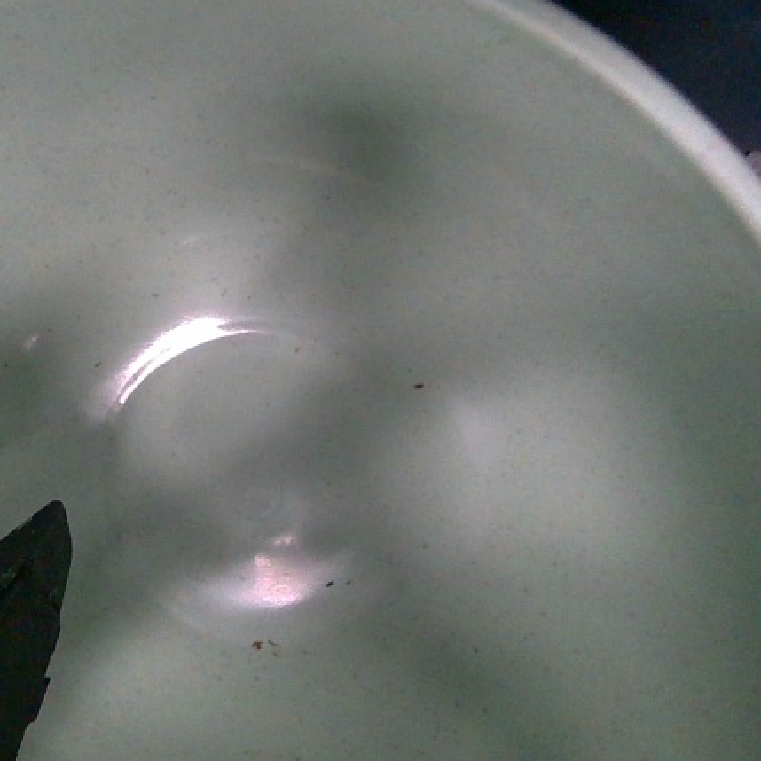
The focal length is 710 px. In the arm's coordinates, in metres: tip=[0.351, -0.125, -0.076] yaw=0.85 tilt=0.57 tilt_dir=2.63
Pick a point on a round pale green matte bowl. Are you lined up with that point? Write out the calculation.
Round pale green matte bowl: pixel (428, 373)
Going straight down, the gripper lands at: (347, 496)
Offset right in the picture ≈ 0.013 m
Offset up in the picture ≈ 0.022 m
Picture right, in the arm's axes = (cos(yaw), sin(yaw)) = (cos(0.85), sin(0.85)) = (0.660, 0.751)
Picture up, in the arm's axes = (-sin(yaw), cos(yaw)) = (-0.751, 0.660)
Move = offset right × picture right + offset up × picture up = 0.013 × (0.660, 0.751) + 0.022 × (-0.751, 0.660) = (-0.008, 0.024) m
New position = tip + move = (0.351, -0.125) + (-0.008, 0.024) = (0.343, -0.101) m
Length of the move = √((-0.008)² + 0.024²) = 0.025 m
Lined up (within 0.02 m)? 0.025 ≥ 0.02, so no
